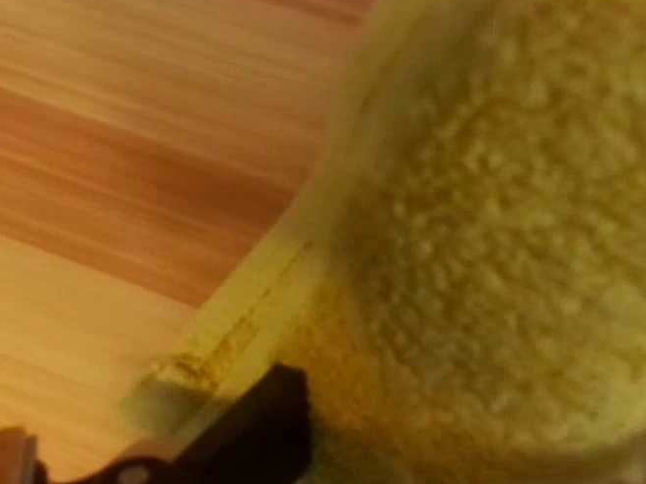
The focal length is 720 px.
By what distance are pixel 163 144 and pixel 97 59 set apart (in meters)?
0.02

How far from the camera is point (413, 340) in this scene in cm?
11.7

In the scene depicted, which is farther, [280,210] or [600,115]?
[280,210]

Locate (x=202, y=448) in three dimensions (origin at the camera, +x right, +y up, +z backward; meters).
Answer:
(-0.019, -0.032, -0.113)

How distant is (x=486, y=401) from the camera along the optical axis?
11.3 centimetres

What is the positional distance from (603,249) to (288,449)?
0.204 feet

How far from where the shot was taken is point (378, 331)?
120 mm

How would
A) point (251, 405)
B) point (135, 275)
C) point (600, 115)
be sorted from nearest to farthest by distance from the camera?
point (600, 115) < point (251, 405) < point (135, 275)

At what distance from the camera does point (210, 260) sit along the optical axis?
0.469ft

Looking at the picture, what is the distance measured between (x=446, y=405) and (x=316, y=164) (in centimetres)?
4.8

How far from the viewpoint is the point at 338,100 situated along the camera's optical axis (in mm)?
125

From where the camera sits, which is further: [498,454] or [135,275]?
[135,275]

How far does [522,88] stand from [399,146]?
0.02 meters

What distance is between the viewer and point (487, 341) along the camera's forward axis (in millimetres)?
110

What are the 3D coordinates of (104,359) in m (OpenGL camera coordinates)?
(-0.047, -0.026, -0.158)

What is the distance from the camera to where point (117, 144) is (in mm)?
140

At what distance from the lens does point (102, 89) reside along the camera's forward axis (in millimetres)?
137

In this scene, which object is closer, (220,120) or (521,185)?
(521,185)

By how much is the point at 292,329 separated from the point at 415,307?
0.089 feet

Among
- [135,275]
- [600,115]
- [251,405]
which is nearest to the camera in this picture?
[600,115]

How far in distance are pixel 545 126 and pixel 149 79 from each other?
7.2 cm

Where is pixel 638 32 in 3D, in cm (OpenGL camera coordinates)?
(4.2, 2.8, -9.6)

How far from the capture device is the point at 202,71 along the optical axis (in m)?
0.13
